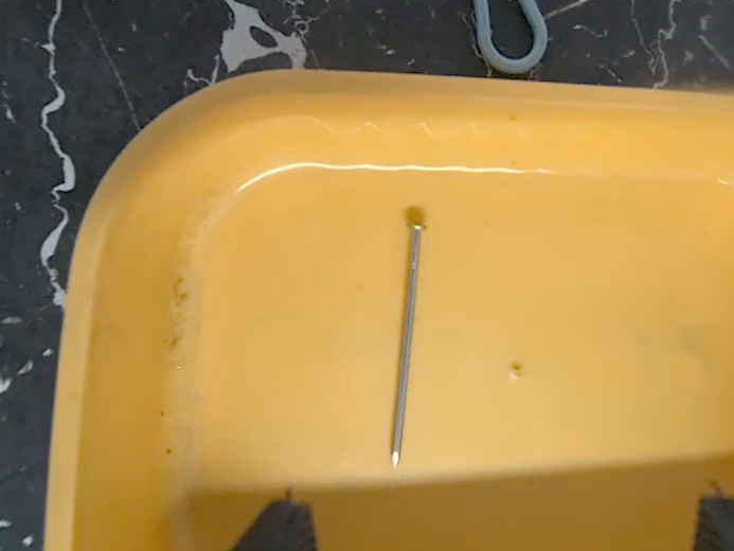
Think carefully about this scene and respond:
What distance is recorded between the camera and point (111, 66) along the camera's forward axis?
0.238 m

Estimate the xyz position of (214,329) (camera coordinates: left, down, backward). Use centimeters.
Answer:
(4.4, 1.3, -24.1)

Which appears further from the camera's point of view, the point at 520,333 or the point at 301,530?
the point at 520,333

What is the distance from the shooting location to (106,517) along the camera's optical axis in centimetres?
20.5

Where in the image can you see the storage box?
(507, 93)

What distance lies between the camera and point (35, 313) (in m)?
0.243

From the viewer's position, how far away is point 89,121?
0.239 metres

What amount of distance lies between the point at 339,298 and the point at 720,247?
135mm

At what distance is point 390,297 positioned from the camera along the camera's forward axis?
24.1cm

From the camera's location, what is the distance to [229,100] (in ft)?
0.589

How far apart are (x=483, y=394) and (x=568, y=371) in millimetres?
30

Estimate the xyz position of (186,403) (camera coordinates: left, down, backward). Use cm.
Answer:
(5.1, 3.4, -24.2)

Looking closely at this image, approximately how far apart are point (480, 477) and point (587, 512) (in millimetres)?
39

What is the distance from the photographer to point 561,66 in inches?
9.50

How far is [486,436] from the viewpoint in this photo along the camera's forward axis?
0.801 feet

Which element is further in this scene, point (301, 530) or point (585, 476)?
point (585, 476)

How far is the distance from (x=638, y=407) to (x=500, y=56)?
0.407 ft
